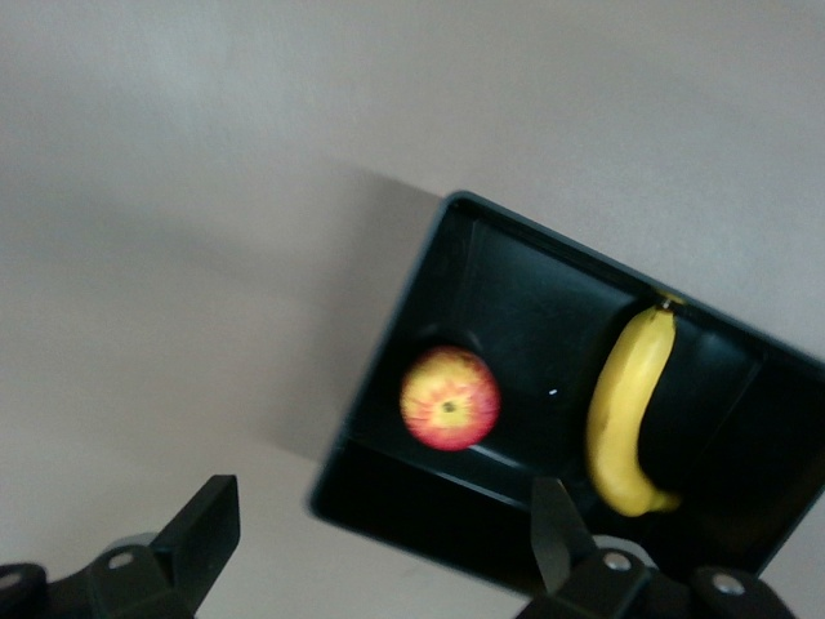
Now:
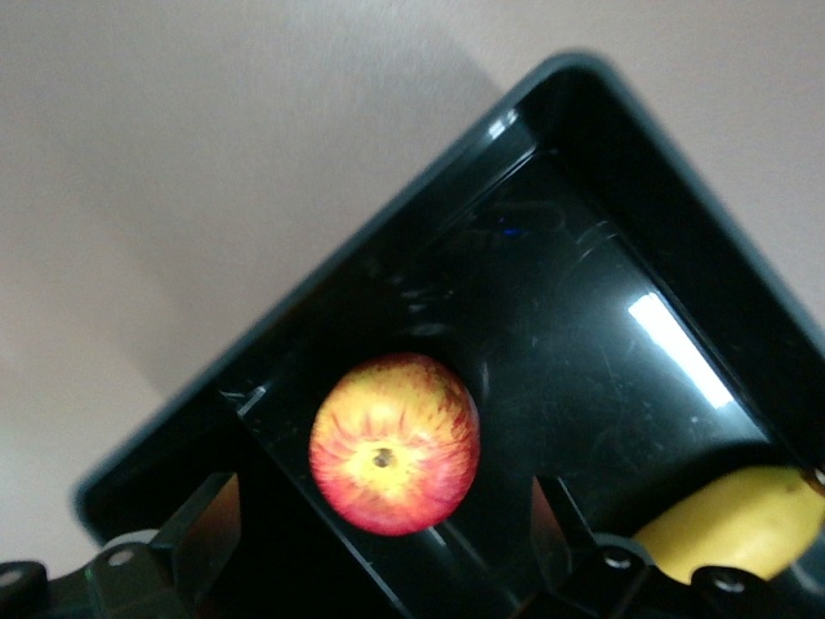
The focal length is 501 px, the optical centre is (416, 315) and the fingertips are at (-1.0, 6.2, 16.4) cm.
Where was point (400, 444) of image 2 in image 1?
[454, 395]
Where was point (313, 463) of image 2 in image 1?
[412, 429]
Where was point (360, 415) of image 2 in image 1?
[427, 391]
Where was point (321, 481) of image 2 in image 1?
[420, 436]
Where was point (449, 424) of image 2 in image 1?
[473, 373]
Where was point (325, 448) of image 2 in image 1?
[416, 417]
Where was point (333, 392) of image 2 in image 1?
[403, 389]
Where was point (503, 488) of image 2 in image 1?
[517, 394]
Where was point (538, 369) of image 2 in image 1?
[502, 321]
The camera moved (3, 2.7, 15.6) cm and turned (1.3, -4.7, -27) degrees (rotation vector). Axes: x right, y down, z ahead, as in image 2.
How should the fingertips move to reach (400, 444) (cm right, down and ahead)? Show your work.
Match in image 1: (454, 395)
Lens distortion: small
Corrected for the turn = (454, 395) rotated by (-1.3, 4.7, 27) degrees = (451, 425)
Parallax in x = 451 - 400 = 51 px
Pixels from centre = 451 - 416 = 35 px
Depth = (focal length * move right - pixels from centre * move ahead) / parallax = (501 * 3 - 35 * 15.6) / 51 = (1503 - 546) / 51 = 957 / 51 = 18.8 cm
Right of the camera = (x - centre x) * depth / focal length = (400 - 416) * 18.8 / 501 = -0.6 cm
Down from the camera = (y - centre y) * depth / focal length = (444 - 315) * 18.8 / 501 = 4.8 cm
Offset = (right, down, depth) - fingertips = (-0.6, 4.8, 18.8) - (-1.0, 6.2, 16.4) = (0.4, -1.4, 2.4) cm
Would closing now pinch that exact spot? no
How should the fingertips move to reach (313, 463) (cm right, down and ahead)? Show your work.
Match in image 1: (412, 429)
Lens distortion: small
Corrected for the turn = (412, 429) rotated by (-1.3, 4.7, 27) degrees = (398, 436)
Parallax in x = 398 - 313 = 85 px
Pixels from centre = 398 - 416 = -18 px
Depth = (focal length * move right - pixels from centre * move ahead) / parallax = (501 * 3 - (-18) * 15.6) / 85 = (1503 - (-280.8)) / 85 = 1783.8 / 85 = 21.0 cm
Right of the camera = (x - centre x) * depth / focal length = (313 - 416) * 21.0 / 501 = -4.3 cm
Down from the camera = (y - centre y) * depth / focal length = (463 - 315) * 21.0 / 501 = 6.2 cm
Offset = (right, down, depth) - fingertips = (-4.3, 6.2, 21.0) - (-1.0, 6.2, 16.4) = (-3.3, 0.0, 4.6) cm
Would closing now pinch that exact spot? no
